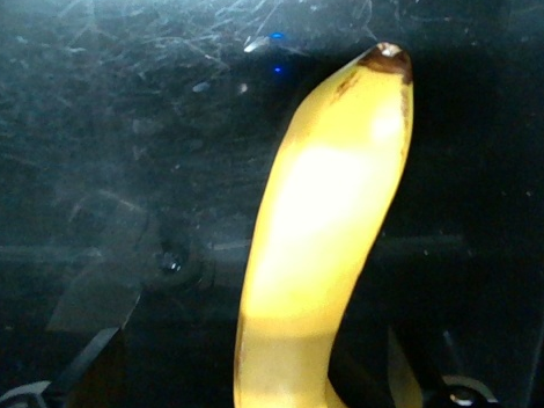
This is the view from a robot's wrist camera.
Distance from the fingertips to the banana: 7.9 centimeters.
